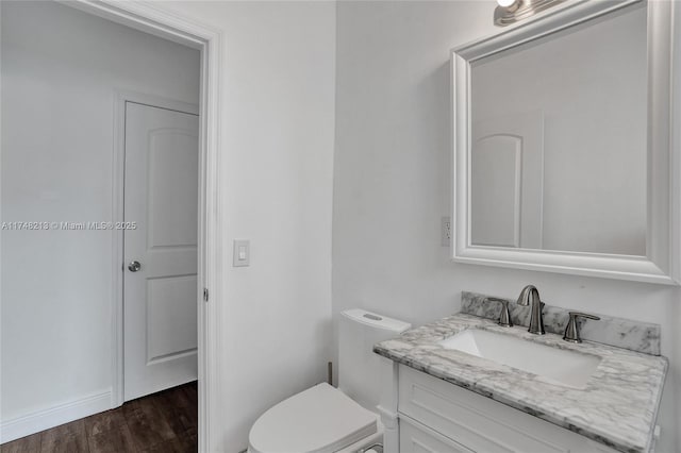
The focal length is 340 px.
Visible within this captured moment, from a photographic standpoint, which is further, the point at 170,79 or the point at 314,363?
the point at 170,79

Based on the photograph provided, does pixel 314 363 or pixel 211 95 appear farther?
pixel 314 363

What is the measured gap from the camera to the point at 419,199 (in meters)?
1.44

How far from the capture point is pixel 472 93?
1237 millimetres

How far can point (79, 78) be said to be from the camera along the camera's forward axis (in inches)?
79.7

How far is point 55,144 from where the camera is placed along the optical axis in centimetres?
196

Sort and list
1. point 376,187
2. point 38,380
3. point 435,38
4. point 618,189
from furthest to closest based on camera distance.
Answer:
1. point 38,380
2. point 376,187
3. point 435,38
4. point 618,189

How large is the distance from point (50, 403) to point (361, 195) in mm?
2151

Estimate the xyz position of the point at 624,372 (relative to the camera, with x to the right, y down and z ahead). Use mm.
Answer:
(651, 336, 783)

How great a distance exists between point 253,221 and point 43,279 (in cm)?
138

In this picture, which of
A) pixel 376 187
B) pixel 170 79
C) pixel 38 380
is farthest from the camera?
pixel 170 79

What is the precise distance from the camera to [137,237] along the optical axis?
2234 mm

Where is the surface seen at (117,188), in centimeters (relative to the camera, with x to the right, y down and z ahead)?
(-141, -24, 215)

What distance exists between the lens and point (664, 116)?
0.85 m

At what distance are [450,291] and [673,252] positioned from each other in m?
0.65

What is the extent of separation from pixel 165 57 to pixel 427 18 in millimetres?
1830

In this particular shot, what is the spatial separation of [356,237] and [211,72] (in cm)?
98

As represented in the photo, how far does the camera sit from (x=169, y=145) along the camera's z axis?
237 cm

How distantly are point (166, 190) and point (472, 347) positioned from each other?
215 cm

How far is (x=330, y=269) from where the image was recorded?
1.89 metres

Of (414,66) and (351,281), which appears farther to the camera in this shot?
(351,281)

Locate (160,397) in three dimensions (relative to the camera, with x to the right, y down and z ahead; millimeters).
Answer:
(-1210, 1145, 2287)

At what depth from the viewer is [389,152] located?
61.4 inches
